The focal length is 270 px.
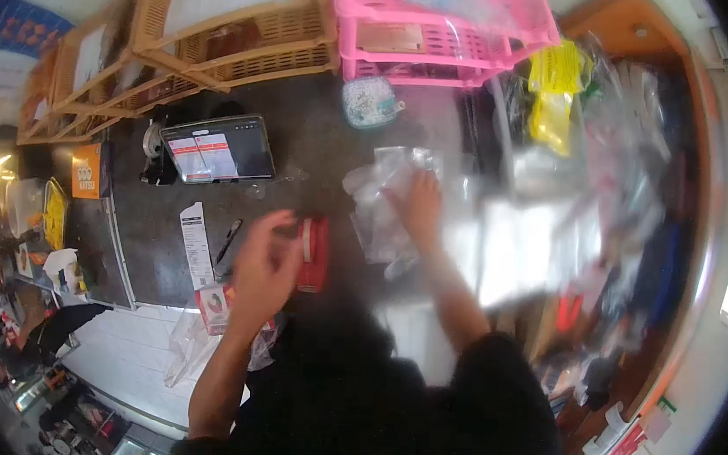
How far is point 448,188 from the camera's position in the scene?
58.9cm

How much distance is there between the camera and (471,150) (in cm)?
56.9

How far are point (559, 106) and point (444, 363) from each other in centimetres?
61.4

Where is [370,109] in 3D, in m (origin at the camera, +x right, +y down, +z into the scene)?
(0.014, -0.220, 0.472)

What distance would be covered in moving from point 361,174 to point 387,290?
0.860 feet

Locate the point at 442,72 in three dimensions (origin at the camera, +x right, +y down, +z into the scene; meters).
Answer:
(0.185, -0.355, 0.530)

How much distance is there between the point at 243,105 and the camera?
0.54 m

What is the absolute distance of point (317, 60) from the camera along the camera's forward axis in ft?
1.67

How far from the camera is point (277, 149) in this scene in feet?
1.87

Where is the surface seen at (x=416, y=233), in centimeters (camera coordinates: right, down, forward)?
(11.6, 1.4, 58.9)

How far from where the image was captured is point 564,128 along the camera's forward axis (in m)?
0.48

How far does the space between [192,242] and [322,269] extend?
1.165 ft

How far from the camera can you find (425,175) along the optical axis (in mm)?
563

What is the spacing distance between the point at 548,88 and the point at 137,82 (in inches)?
35.76

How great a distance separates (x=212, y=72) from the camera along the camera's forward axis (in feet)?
1.48

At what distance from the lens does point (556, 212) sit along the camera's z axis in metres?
0.56

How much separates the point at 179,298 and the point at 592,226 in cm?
124.9

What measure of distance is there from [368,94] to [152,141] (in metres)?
0.49
